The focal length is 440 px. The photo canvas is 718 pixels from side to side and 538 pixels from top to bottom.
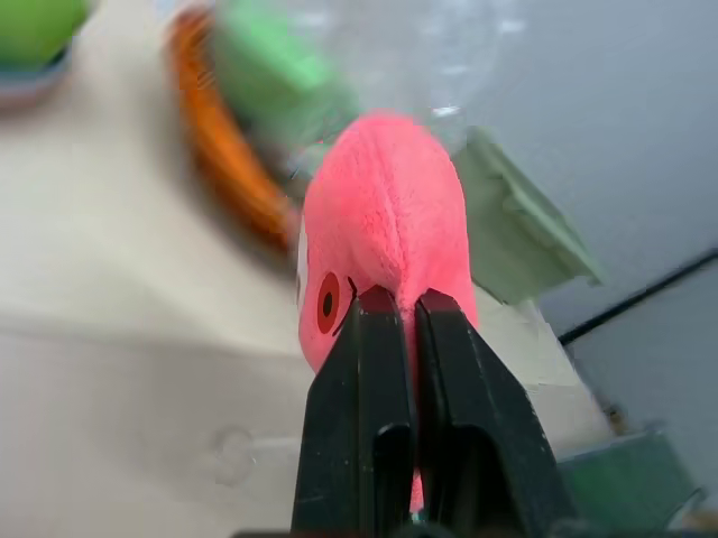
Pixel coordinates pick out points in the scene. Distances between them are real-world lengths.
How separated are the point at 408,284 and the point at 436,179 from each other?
28 mm

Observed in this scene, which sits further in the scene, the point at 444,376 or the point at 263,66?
the point at 263,66

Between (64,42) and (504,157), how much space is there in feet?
1.973

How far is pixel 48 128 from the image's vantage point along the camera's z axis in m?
0.272

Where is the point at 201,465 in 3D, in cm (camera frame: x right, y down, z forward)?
(-7.7, 9.6, 21.4)

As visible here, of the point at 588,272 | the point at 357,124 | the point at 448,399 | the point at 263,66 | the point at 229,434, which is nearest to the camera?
the point at 448,399

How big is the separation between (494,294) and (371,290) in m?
0.645

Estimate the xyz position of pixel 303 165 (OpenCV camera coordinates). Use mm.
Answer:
(-35, -67, 279)

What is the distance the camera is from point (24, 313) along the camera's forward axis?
20.0 cm

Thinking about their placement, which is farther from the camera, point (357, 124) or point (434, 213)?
point (357, 124)

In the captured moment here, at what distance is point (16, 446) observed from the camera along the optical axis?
17.0cm

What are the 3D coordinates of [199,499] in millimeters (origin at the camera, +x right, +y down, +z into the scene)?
(-75, 107, 204)

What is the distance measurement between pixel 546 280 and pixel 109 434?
25.35 inches

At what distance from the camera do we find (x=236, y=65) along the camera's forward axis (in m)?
0.294

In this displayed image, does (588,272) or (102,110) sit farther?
(588,272)

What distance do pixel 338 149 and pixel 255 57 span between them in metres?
0.206

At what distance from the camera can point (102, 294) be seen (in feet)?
0.764

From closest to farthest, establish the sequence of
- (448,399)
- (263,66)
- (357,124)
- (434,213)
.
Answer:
(448,399), (434,213), (357,124), (263,66)

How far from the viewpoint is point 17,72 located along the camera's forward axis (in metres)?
0.240

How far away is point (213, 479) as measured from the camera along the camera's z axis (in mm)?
214

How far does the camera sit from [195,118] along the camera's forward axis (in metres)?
0.281

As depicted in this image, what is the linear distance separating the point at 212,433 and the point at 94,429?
56mm

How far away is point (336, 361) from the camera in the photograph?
7.1 cm
